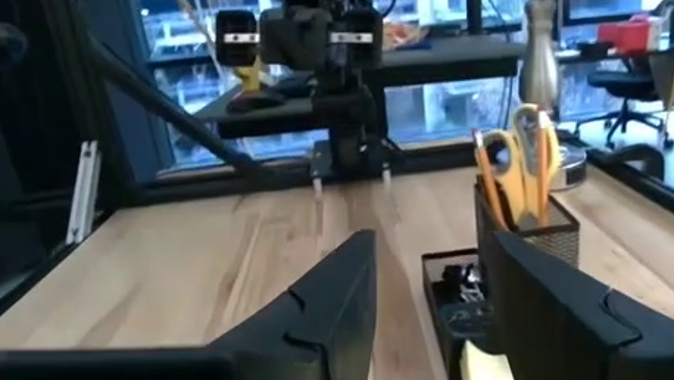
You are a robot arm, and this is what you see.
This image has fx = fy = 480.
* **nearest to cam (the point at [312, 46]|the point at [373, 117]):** the point at [312, 46]
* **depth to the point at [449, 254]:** 42.3 cm
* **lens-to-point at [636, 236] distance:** 47.2 cm
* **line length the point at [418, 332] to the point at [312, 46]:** 30.4 cm
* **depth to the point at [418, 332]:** 38.7 cm
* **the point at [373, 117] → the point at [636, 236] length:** 41.1 cm
